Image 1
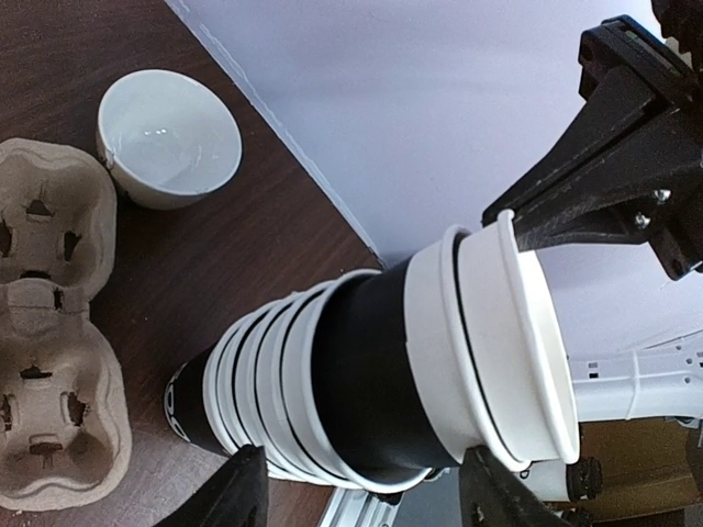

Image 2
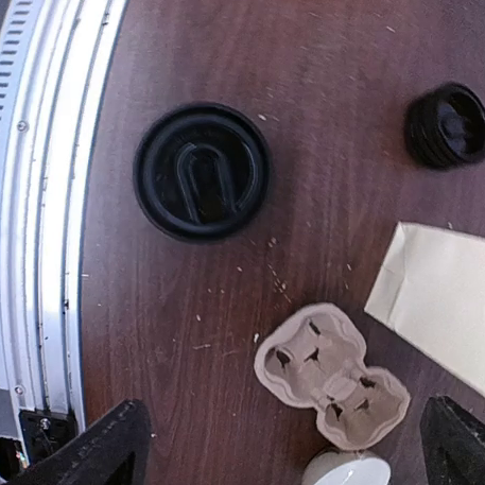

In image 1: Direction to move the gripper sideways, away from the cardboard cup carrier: right.
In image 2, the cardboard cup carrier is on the right.
